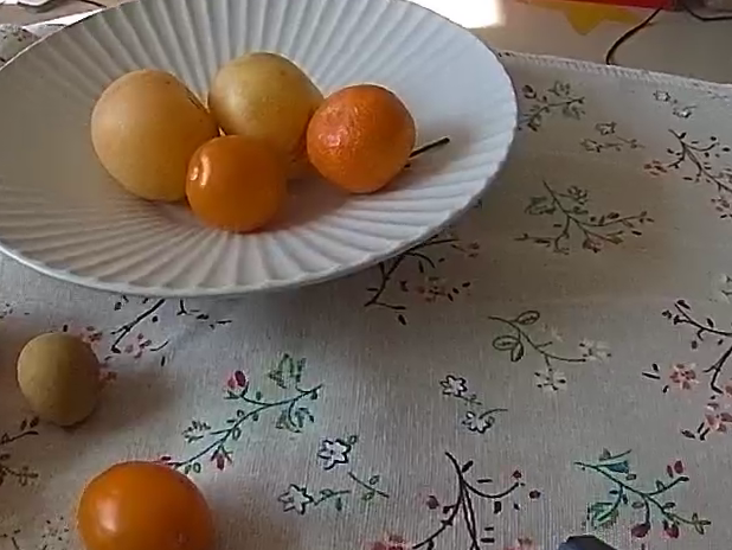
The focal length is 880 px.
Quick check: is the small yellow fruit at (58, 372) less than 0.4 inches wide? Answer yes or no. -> no
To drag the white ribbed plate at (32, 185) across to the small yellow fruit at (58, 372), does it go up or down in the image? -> down
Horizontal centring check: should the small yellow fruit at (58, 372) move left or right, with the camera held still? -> right
